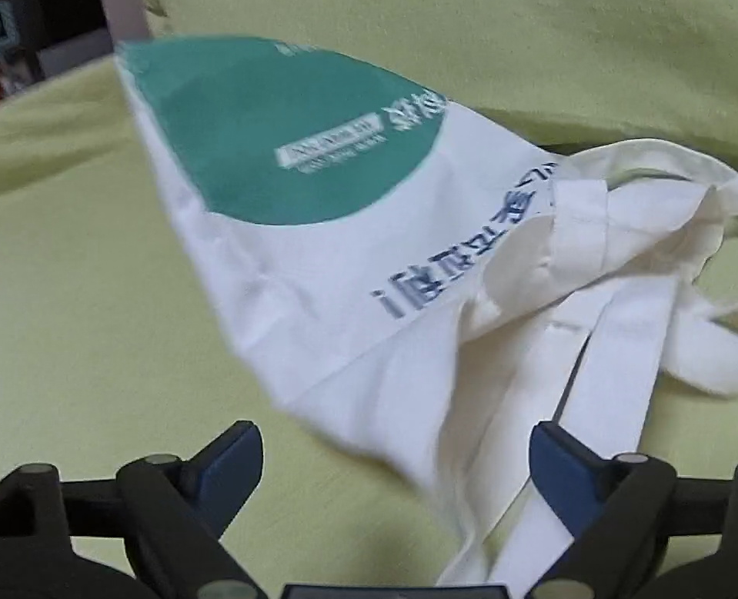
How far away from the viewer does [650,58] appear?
39.3cm

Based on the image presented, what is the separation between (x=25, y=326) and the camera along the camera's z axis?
1.543 ft

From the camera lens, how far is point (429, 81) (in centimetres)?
54.7

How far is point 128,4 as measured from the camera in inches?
87.93

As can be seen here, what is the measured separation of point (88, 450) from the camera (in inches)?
12.63

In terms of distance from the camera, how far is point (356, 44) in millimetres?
588

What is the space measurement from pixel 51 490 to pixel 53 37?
273.4cm

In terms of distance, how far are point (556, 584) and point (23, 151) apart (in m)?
1.015

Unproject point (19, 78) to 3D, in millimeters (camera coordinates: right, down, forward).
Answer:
(-1776, -1099, 2405)

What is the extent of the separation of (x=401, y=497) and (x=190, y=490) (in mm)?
176

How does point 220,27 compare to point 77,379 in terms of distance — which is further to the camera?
point 220,27

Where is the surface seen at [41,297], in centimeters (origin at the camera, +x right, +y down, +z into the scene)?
(-32.3, -0.1, 51.1)

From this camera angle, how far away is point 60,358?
41.3 centimetres

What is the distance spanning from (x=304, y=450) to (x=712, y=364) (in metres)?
0.206

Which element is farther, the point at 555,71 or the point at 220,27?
the point at 220,27

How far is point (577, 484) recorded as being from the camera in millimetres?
102

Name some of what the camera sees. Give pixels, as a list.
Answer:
- white shopping bag [332, 230]
